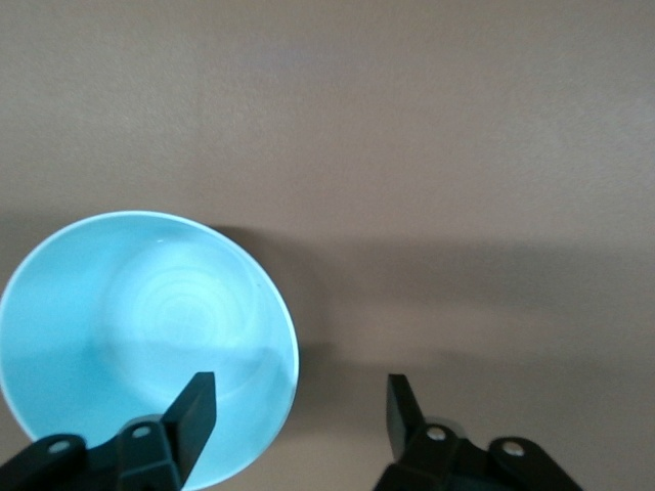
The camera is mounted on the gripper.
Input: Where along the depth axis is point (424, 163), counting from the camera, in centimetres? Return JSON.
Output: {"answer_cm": 18.6}
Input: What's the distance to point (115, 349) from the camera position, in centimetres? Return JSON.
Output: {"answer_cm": 19.4}
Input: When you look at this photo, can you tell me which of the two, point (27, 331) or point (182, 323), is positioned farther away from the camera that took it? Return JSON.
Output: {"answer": "point (182, 323)"}
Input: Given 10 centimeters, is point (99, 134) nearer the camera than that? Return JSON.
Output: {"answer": false}
